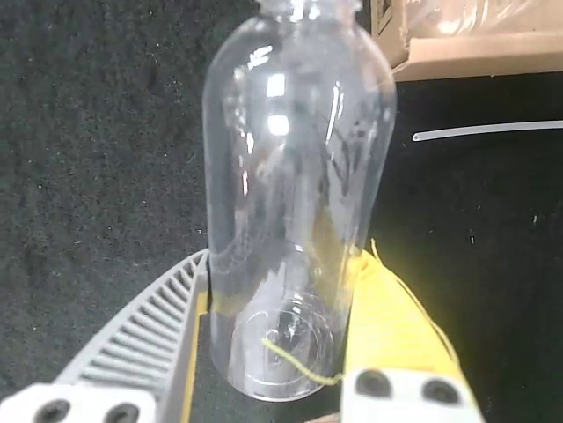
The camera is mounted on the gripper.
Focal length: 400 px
Prompt: Depth reading at the spot at [40, 40]?
(A) 195 millimeters
(B) 701 millimeters
(C) 370 millimeters
Response: A

Prompt: How far is the spot at [177, 308] from where the picture was taken?
(A) 160 millimeters
(B) 103 millimeters
(C) 66 millimeters
Response: B

Prompt: Measure the spot at [451, 49] to the spot at [152, 207], straight line.
(A) 70 millimeters
(B) 148 millimeters
Response: B

